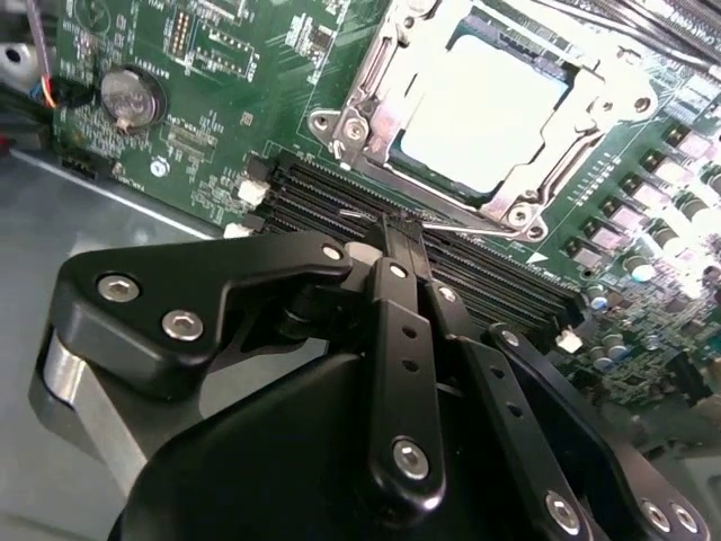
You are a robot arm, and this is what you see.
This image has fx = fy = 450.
* **the surface at (478, 338)–the lowered cpu cover at pixel (367, 112) distance (inches):** 3.4
* **nearest to cam (the surface at (478, 338)|the lowered cpu cover at pixel (367, 112)):** surface at (478, 338)
* **depth reading for the surface at (276, 157) (inches):** 6.4
* **depth to the surface at (278, 286) (inches):** 3.9
* **the surface at (117, 432) distance to camera (inches):** 2.6
* **depth reading for the surface at (506, 160) (inches):** 6.1
